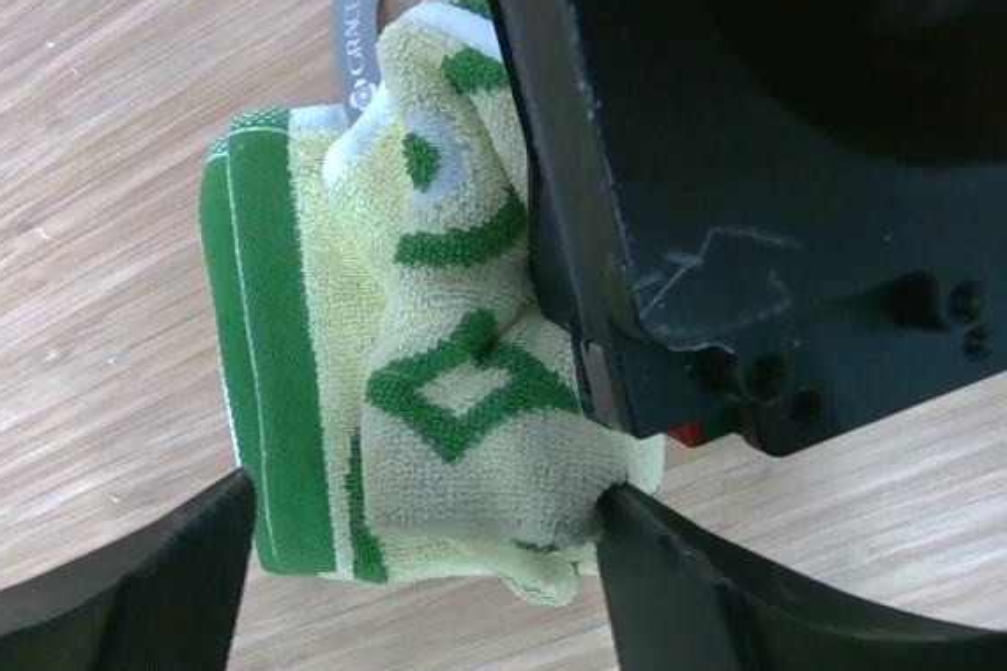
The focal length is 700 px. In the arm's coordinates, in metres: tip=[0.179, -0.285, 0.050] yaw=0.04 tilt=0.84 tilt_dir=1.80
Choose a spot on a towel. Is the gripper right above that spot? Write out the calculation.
Towel: at (416, 442)
Going straight down, the gripper lands at: (427, 496)
Error right in the picture ≈ -0.002 m
Error up in the picture ≈ 0.012 m
Picture right, in the arm's axes = (cos(yaw), sin(yaw)) = (cos(0.04), sin(0.04)) = (0.999, 0.040)
Picture up, in the arm's axes = (-sin(yaw), cos(yaw)) = (-0.040, 0.999)
Move = error right × picture right + error up × picture up = -0.002 × (0.999, 0.040) + 0.012 × (-0.040, 0.999) = (-0.002, 0.012) m
New position = tip + move = (0.179, -0.285) + (-0.002, 0.012) = (0.177, -0.273) m
Length of the move = √((-0.002)² + 0.012²) = 0.012 m
Lined up (within 0.02 m)? 0.012 < 0.02, so yes
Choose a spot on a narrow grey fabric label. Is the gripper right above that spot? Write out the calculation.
Narrow grey fabric label: at (348, 59)
Going straight down, the gripper lands at: (427, 496)
Error right in the picture ≈ -0.029 m
Error up in the picture ≈ 0.109 m
Picture right, in the arm's axes = (cos(yaw), sin(yaw)) = (cos(0.04), sin(0.04)) = (0.999, 0.040)
Picture up, in the arm's axes = (-sin(yaw), cos(yaw)) = (-0.040, 0.999)
Move = error right × picture right + error up × picture up = -0.029 × (0.999, 0.040) + 0.109 × (-0.040, 0.999) = (-0.033, 0.108) m
New position = tip + move = (0.179, -0.285) + (-0.033, 0.108) = (0.146, -0.177) m
Length of the move = √((-0.033)² + 0.108²) = 0.113 m
Lined up (within 0.02 m)? 0.113 ≥ 0.02, so no
